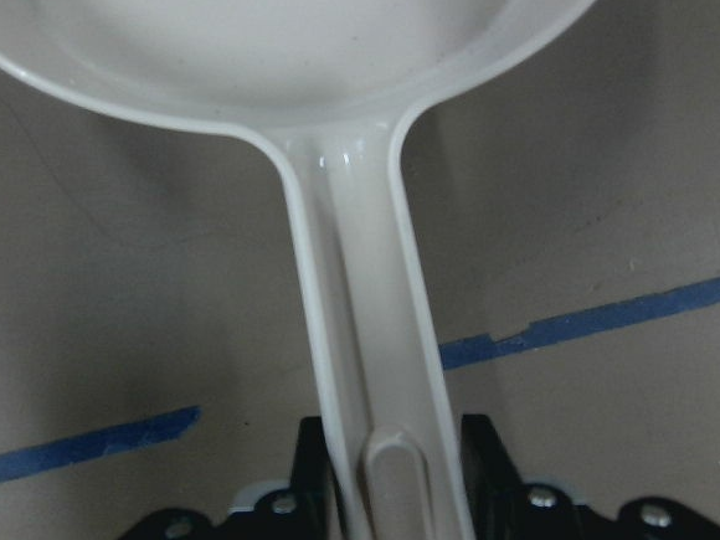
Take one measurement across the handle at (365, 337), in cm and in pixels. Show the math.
Actual size ~ 3.1 cm
Edge pixels: (311, 346), (433, 326)
Apparent size = sqrt((433 - 311)**2 + (346 - 326)**2) = 124 px
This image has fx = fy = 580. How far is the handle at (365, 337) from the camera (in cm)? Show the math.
Depth = focal length * actual size / apparent size = 580 * 3.1 / 124 = 14.5 cm
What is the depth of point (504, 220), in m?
0.216
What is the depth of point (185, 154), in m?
0.204
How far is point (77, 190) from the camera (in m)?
0.202
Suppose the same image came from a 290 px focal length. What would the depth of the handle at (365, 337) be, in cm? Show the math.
Depth = focal length * actual size / apparent size = 290 * 3.1 / 124 = 7.2 cm
